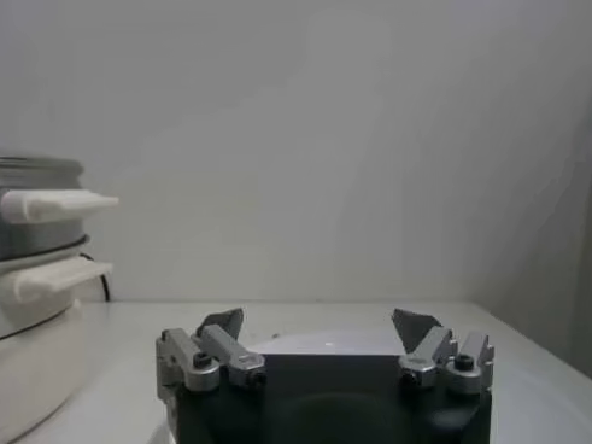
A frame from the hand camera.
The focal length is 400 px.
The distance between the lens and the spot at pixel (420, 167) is 26 in.
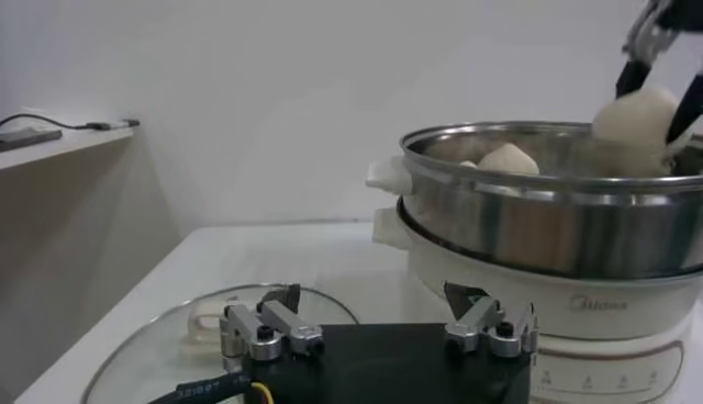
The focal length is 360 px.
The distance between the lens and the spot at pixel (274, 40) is 25 in.
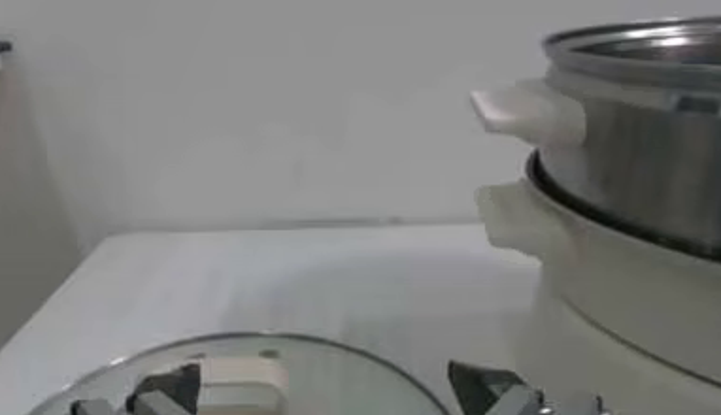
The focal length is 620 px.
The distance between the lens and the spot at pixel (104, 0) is 25 in.
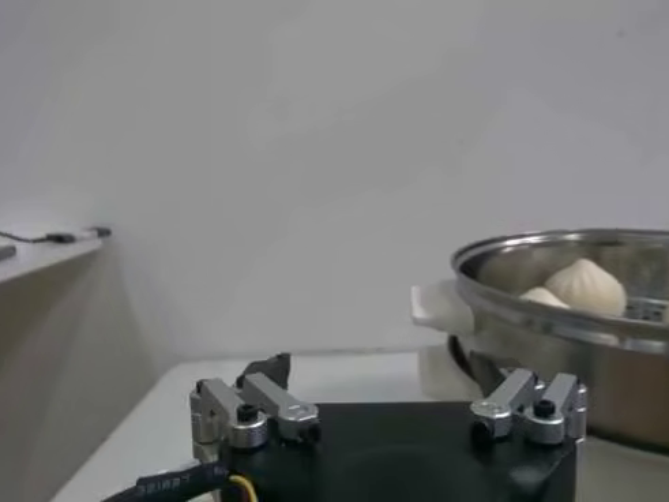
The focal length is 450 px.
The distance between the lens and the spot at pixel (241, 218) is 28 in.
